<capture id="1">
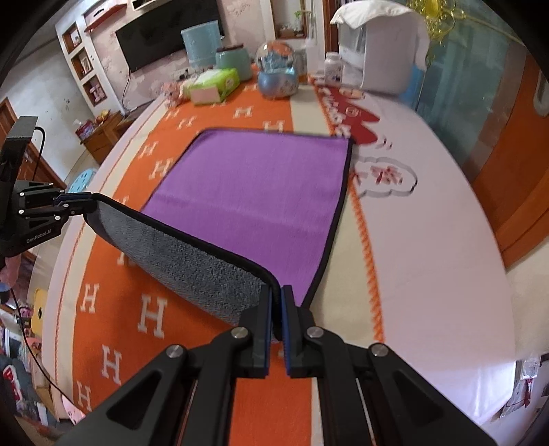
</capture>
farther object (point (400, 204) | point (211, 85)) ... Point (211, 85).
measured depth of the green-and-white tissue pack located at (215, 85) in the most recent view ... 423 millimeters.
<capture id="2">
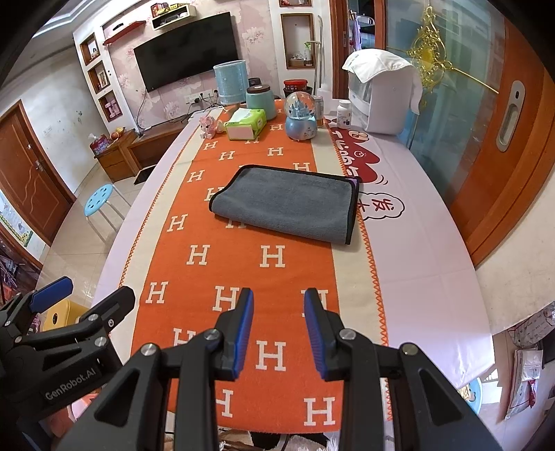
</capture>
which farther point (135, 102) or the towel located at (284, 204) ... Point (135, 102).
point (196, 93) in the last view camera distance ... 1798 millimeters.
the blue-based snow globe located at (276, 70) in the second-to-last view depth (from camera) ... 380 millimeters.
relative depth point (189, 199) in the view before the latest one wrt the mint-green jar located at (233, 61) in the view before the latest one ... -176 millimeters.
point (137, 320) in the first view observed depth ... 208 millimeters.
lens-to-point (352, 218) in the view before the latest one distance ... 248 millimeters.
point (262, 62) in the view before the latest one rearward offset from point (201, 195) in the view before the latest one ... 90 millimeters.
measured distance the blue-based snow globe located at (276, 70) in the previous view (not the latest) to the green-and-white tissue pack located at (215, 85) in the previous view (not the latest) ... 163 millimeters.
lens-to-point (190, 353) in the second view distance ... 67 millimeters.
